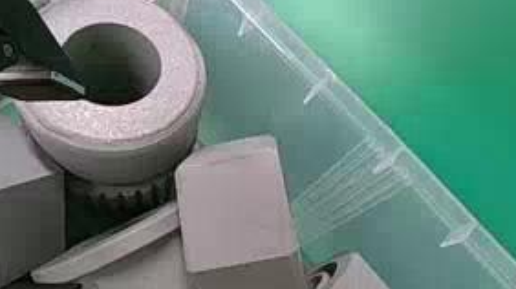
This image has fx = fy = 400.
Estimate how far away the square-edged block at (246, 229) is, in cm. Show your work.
Real span ≈ 4.9 cm
Edges: (183, 243), (291, 220)
Span in pixels = √((291 − 183)² + (243 − 220)²) = 110 px
Depth = focal length × real span ÷ span in pixels = 400 × 4.9 ÷ 110 = 17.8 cm
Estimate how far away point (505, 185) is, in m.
0.39
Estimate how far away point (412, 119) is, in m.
0.39
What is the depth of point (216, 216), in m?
0.18
